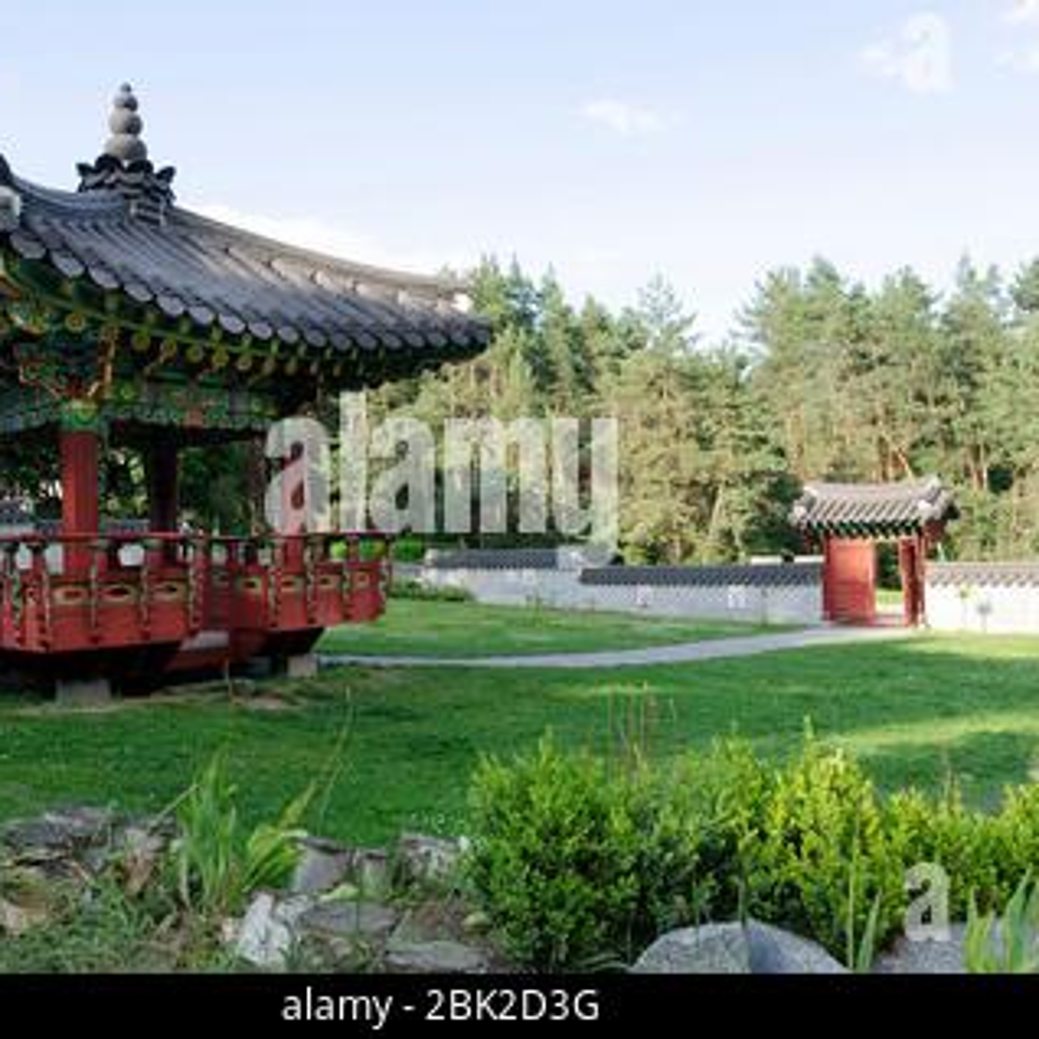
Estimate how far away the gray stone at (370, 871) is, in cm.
394.3
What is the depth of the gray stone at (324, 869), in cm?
401.6
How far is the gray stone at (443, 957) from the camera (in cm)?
328.4
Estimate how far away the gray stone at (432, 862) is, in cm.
397.2
